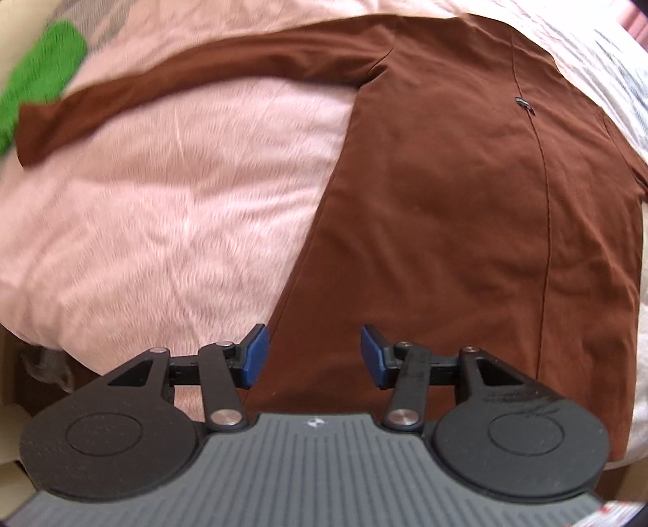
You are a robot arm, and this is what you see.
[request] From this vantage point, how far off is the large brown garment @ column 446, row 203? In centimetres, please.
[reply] 21.8 centimetres.
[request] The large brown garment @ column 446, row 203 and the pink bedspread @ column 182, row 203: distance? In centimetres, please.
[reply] 20.6 centimetres.
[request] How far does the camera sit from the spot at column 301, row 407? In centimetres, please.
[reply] 18.3 centimetres.
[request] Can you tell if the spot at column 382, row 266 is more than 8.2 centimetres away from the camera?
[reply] Yes.
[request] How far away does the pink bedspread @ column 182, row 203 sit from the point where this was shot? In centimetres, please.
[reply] 21.7 centimetres.
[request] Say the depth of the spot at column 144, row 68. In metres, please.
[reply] 0.260 metres.
